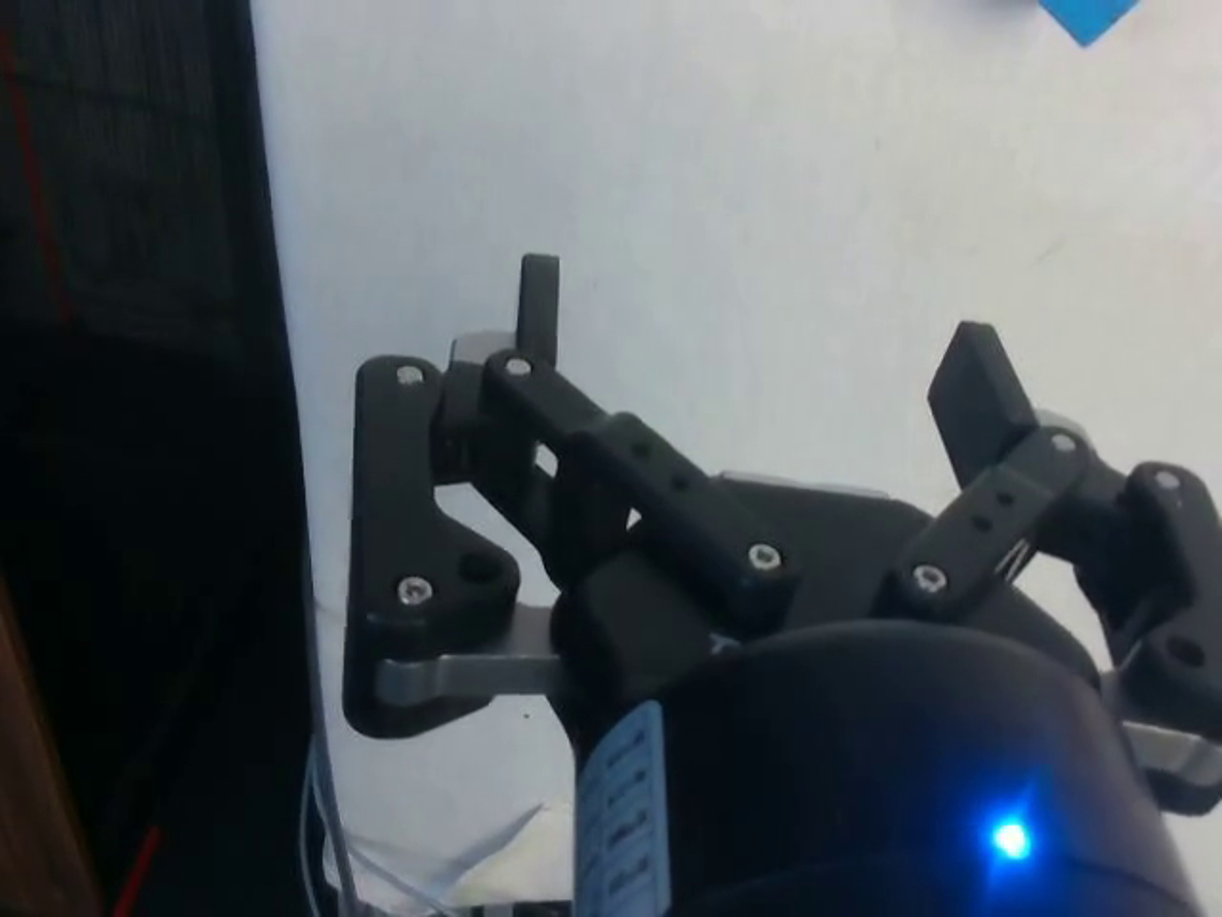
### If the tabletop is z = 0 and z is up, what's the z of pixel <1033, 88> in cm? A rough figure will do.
0 centimetres.

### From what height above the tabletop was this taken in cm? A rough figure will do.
42 centimetres.

